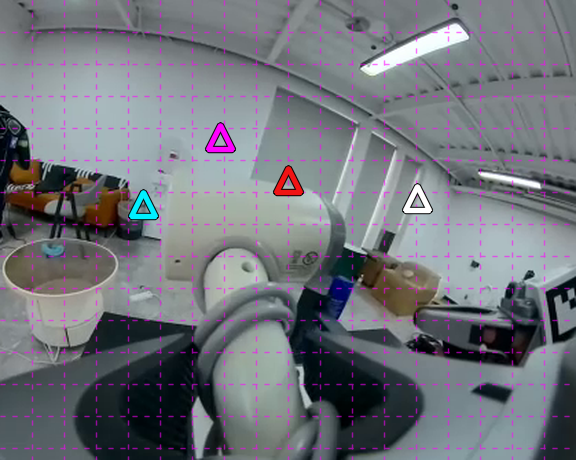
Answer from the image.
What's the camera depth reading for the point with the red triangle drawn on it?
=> about 298 cm
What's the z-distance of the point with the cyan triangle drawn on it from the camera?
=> about 202 cm
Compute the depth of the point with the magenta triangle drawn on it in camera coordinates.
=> about 239 cm
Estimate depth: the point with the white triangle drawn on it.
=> about 393 cm
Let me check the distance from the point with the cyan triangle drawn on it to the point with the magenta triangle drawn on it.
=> about 128 cm
